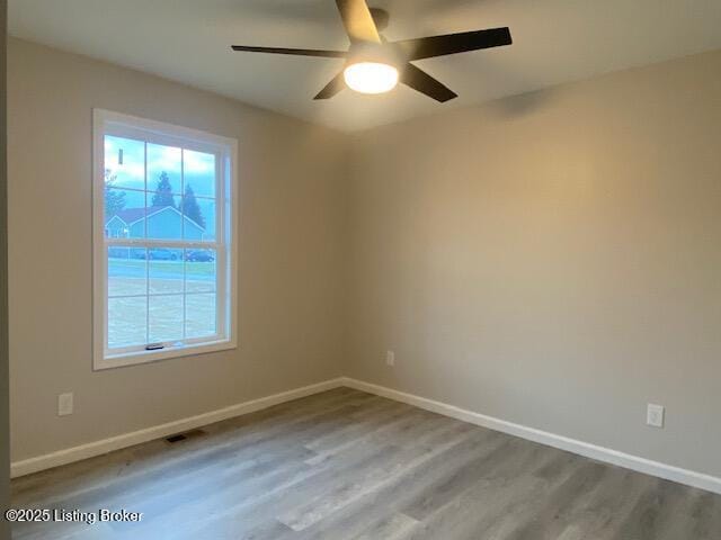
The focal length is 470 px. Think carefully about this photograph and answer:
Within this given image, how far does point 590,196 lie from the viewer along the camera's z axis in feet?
9.85

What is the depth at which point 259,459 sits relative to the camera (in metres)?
2.86

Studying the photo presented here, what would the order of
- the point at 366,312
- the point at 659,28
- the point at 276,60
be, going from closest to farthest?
1. the point at 659,28
2. the point at 276,60
3. the point at 366,312

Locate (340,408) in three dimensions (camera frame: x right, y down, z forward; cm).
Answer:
(-16, 114, 383)

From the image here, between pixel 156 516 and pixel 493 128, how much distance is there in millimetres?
3187

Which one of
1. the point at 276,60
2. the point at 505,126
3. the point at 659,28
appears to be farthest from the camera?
the point at 505,126

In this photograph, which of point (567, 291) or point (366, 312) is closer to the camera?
point (567, 291)

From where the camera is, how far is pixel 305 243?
411 cm

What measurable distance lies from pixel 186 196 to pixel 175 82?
2.52 ft

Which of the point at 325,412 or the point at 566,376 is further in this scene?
the point at 325,412

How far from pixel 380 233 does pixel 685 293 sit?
2325mm

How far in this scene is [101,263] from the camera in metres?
2.90

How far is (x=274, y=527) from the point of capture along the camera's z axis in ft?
7.08

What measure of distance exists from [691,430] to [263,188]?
3.27m

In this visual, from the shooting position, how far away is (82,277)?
2.82 metres

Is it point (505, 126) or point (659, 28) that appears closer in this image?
point (659, 28)

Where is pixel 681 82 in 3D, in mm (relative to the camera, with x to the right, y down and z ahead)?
(1826, -1068, 2672)

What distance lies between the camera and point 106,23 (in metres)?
2.38

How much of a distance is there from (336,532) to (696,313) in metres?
2.28

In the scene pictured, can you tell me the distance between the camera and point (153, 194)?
3209mm

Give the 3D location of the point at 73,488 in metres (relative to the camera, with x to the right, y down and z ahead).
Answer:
(-1.51, 1.15, 2.46)

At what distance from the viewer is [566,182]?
3.11 m

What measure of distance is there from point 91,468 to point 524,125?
3.51m
